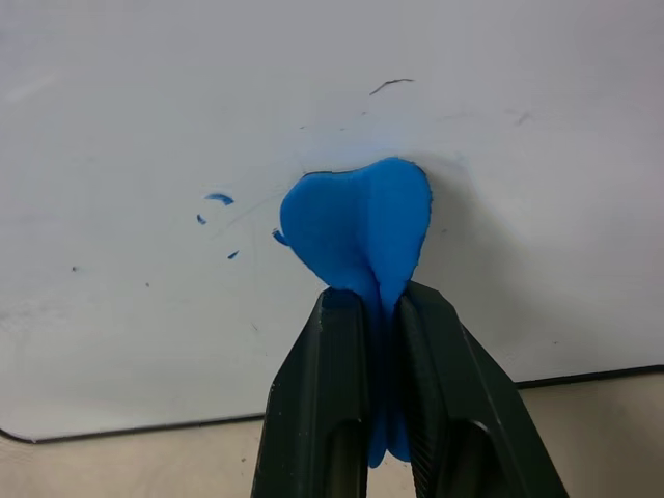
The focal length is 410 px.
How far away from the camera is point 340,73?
0.09 meters

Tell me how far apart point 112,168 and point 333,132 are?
0.06 metres

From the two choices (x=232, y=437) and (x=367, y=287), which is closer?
(x=367, y=287)

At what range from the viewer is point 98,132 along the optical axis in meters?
0.10

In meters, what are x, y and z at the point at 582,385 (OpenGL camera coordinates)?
(0.098, -0.052, -0.155)

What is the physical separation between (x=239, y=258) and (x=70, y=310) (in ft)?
0.21

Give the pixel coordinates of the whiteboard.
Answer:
(123, 353)

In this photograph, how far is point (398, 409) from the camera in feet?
0.28

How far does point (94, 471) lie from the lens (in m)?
0.18

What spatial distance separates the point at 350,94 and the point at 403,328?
5.2 centimetres

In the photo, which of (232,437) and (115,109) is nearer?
(115,109)

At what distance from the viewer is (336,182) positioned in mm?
91

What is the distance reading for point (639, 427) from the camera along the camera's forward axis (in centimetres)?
14.5

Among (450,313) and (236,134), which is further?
(236,134)

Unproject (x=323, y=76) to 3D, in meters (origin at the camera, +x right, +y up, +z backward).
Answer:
(-0.001, 0.038, -0.089)

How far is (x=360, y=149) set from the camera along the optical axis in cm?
10.0

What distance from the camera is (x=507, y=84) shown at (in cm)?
8.8

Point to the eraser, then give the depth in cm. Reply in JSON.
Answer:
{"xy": [357, 223], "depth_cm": 9.1}

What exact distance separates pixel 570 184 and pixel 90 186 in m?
0.12
